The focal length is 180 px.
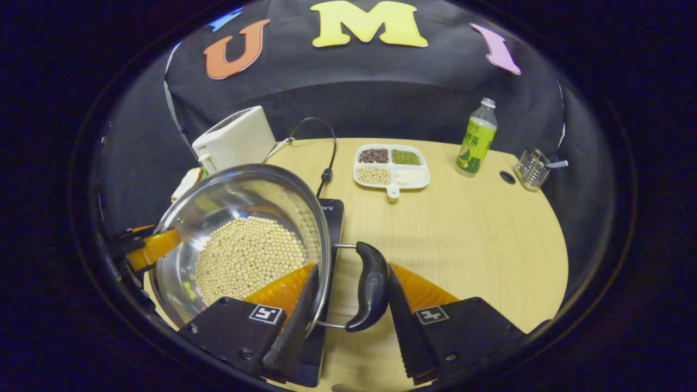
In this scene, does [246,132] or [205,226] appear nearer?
[205,226]

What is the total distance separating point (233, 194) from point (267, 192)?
0.065 meters

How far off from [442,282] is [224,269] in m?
0.313

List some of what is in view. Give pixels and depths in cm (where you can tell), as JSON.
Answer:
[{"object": "green bottle", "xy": [475, 139], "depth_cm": 27.4}, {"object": "black cable", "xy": [326, 175]}, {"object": "pot", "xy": [239, 190], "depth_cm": 22.7}, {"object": "wire holder", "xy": [532, 169]}, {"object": "cooktop", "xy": [332, 212], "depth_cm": 24.6}]

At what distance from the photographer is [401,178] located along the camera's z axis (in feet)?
1.129

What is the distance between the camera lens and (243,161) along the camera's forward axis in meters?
0.349

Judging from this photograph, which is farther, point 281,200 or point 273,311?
point 281,200

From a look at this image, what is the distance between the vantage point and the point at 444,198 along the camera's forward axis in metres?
0.315

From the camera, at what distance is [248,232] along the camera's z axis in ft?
0.732

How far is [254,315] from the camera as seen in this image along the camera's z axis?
5.8cm

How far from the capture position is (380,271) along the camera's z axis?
12.1 cm

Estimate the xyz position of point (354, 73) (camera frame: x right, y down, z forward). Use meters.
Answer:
(0.015, -0.444, 0.405)

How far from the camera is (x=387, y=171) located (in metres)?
0.362

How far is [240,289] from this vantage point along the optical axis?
161 millimetres

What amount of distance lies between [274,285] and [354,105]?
22.88 inches

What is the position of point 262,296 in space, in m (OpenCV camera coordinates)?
(-0.055, 0.069, 0.085)

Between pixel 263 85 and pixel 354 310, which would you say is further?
pixel 263 85

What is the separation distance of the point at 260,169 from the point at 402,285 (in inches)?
8.54
